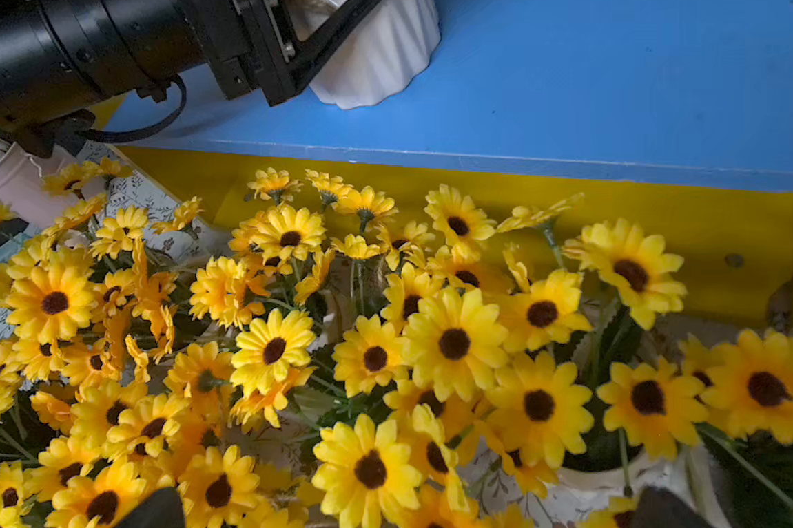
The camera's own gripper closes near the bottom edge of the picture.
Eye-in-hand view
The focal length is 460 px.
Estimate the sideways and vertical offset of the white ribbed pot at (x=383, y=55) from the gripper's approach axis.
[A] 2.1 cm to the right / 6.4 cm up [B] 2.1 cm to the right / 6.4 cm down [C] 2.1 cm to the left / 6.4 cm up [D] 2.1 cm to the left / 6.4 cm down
C
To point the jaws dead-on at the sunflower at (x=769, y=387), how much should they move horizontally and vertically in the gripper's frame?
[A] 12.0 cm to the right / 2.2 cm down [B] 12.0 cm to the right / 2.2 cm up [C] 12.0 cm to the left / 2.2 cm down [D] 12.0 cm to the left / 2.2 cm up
A
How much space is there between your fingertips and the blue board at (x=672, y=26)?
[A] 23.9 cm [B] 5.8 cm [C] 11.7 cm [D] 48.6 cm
A
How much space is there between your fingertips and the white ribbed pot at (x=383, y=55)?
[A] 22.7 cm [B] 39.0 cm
A
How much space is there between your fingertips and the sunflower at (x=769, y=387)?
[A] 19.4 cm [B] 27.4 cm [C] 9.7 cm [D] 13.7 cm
D
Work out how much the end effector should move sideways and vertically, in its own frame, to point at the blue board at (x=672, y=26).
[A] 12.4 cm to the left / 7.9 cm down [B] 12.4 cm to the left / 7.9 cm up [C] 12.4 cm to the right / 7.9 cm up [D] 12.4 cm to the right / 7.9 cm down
C
